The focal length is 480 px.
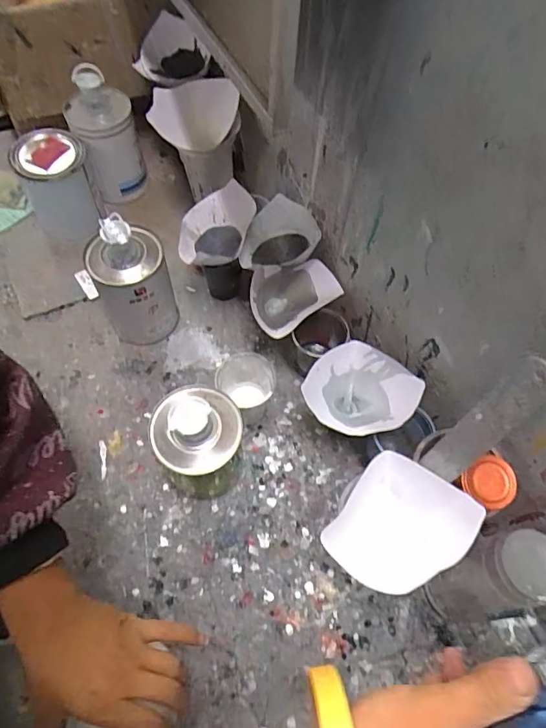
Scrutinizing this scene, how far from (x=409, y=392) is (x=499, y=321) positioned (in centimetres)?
14.6

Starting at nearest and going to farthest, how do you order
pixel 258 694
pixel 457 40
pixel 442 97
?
pixel 457 40 → pixel 442 97 → pixel 258 694

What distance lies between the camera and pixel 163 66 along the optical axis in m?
0.752

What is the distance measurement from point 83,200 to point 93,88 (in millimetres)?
157

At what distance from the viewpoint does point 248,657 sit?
525mm

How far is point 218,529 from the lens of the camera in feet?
1.942

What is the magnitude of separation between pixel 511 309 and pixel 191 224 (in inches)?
17.47

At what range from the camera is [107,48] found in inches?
27.79

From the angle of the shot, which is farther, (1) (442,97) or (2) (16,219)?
(2) (16,219)

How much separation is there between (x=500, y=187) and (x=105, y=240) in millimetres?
418

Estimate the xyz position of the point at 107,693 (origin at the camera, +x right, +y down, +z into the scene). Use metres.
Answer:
(-0.135, 0.268, 0.387)

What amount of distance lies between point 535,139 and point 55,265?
67.1 centimetres

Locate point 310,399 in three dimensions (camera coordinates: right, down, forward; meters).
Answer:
(0.042, 0.040, 0.523)

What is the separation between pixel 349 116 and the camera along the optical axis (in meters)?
0.488

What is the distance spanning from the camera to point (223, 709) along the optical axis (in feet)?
1.676

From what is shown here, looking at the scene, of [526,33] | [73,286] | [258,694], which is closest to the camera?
[526,33]

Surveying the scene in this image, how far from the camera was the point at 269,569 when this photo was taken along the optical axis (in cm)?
56.1

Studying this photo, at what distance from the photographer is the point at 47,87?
713mm

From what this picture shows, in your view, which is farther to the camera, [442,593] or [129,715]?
[442,593]

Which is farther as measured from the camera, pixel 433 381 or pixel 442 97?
pixel 433 381

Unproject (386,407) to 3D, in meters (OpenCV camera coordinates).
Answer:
(0.134, 0.052, 0.563)

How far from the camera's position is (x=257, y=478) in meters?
0.622

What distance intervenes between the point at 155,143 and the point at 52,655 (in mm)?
752
